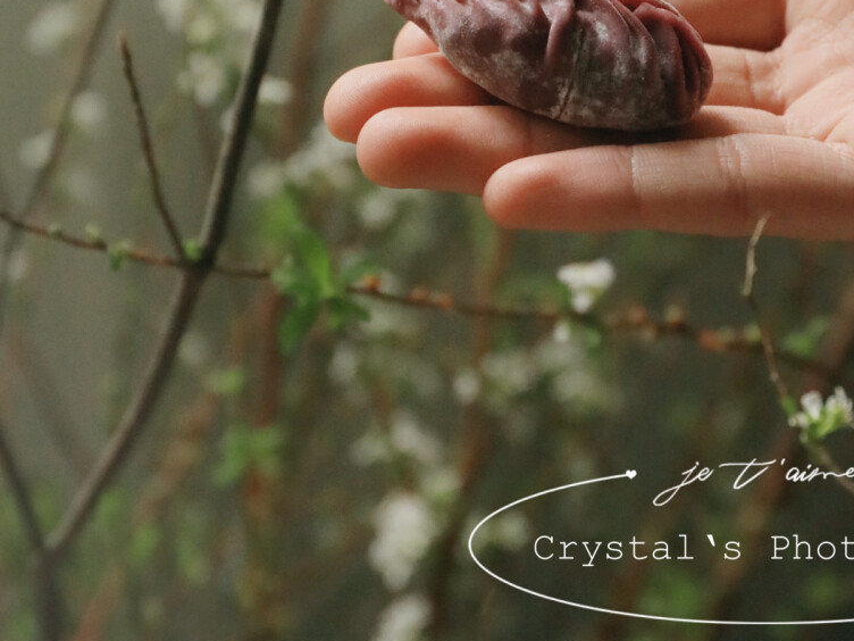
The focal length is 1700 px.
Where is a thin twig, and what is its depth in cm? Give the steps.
Location: (149, 150)
Endpoints: (119, 31), (179, 260)
Apparent size = √((179 - 119)² + (260 - 31)²) = 237 px
True size ≈ 4.4 cm
Distance = focal length × true size / apparent size = 1700 × 4.4 / 237 = 31.6 cm
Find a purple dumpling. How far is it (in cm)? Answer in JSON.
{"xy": [564, 44], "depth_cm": 33.5}
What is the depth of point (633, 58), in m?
0.333
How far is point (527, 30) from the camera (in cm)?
33.6
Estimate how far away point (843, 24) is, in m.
0.377
